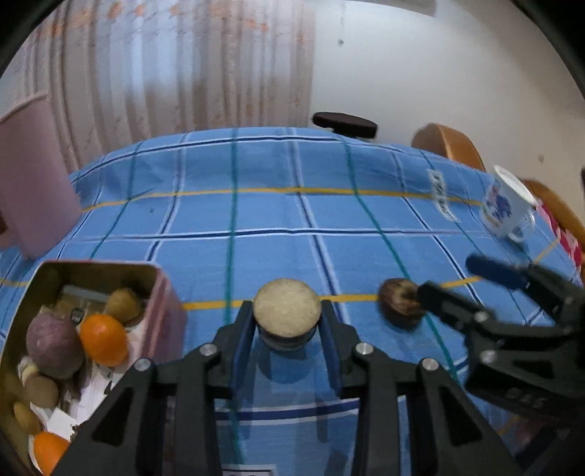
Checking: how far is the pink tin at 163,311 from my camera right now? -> 10.9 cm
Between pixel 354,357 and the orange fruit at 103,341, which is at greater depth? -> the orange fruit at 103,341
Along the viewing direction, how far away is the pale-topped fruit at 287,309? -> 10.5 cm
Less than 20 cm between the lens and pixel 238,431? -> yes
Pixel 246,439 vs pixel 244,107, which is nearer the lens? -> pixel 246,439
